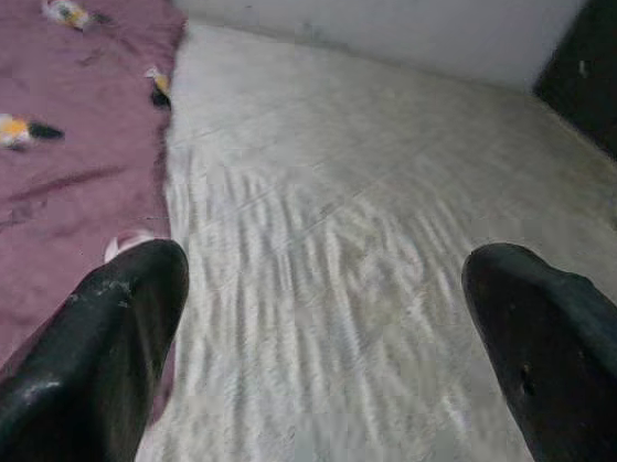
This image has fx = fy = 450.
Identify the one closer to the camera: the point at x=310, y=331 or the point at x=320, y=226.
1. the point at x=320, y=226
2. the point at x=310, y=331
2.
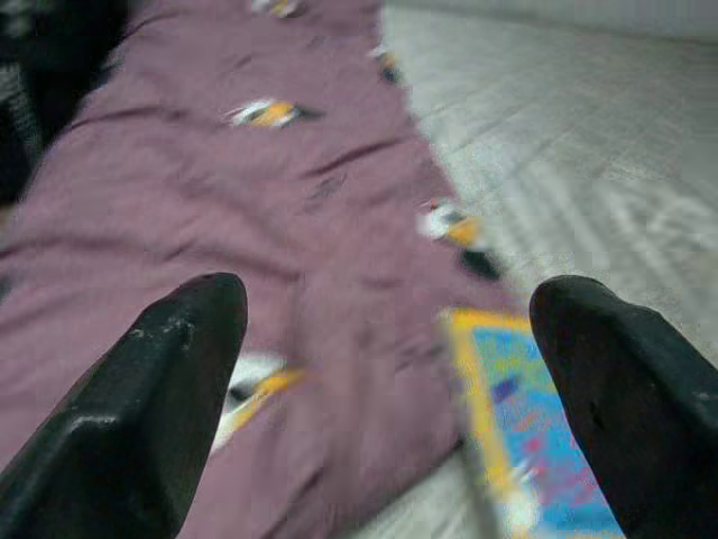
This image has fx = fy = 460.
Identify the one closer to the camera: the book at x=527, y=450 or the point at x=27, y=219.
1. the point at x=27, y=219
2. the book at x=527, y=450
2.
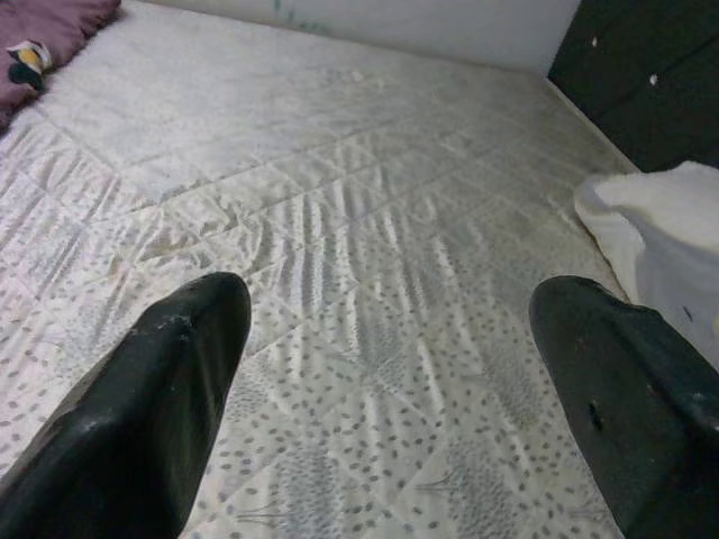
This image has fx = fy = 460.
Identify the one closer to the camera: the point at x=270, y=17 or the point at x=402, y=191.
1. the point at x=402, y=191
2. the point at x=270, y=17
1.
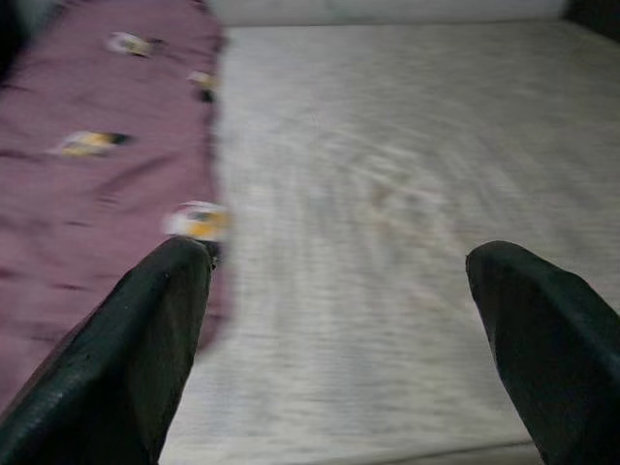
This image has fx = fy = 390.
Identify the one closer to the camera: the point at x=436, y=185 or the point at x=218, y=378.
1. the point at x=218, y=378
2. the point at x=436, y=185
1.
